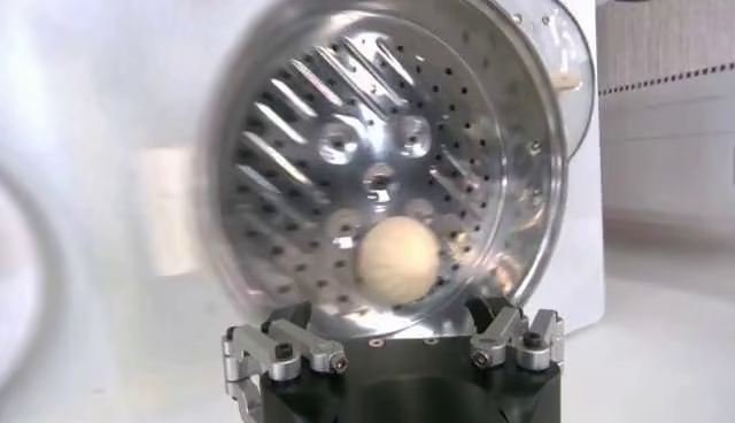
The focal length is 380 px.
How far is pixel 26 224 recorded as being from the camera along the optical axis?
1.198 feet

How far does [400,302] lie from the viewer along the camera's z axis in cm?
32.2

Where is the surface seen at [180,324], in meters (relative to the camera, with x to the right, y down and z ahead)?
(-0.223, 0.124, 0.440)

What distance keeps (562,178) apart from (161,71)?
41.0 centimetres

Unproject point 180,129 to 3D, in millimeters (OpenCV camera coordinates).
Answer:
(-208, -98, 411)

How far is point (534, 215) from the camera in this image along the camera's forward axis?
1.117ft

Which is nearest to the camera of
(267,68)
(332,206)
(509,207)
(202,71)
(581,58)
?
(267,68)

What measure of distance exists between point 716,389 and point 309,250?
573 mm

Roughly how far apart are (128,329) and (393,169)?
34.5 cm

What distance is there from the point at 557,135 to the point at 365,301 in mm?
218

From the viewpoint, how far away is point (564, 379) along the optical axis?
0.543m

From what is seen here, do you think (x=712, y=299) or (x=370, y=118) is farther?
(x=712, y=299)

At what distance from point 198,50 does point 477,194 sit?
0.333 meters

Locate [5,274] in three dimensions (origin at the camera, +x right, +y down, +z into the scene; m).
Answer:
(-0.354, 0.053, 0.362)

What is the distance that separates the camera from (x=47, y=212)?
37.3cm

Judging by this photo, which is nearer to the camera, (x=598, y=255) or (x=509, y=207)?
(x=509, y=207)

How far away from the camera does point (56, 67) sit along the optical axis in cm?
36.0

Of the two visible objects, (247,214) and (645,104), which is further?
(645,104)

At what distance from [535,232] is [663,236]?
832 millimetres

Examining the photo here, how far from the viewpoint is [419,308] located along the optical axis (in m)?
0.342

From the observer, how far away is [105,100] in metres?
0.379

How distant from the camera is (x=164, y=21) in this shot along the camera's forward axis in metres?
0.390

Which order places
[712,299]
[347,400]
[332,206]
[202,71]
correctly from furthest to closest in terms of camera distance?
[712,299], [202,71], [332,206], [347,400]
